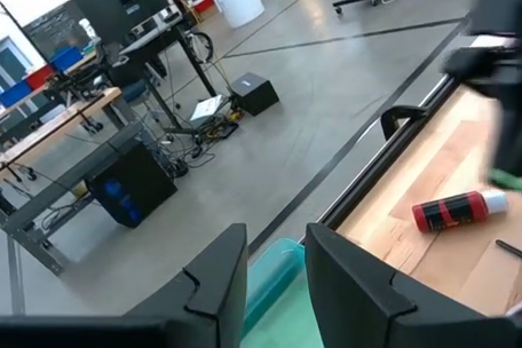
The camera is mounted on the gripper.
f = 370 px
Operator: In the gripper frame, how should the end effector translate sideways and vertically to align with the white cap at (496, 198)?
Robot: It's 274 millimetres to the right and 114 millimetres down in the gripper's frame.
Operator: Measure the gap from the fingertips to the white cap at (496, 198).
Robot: 412 millimetres away.
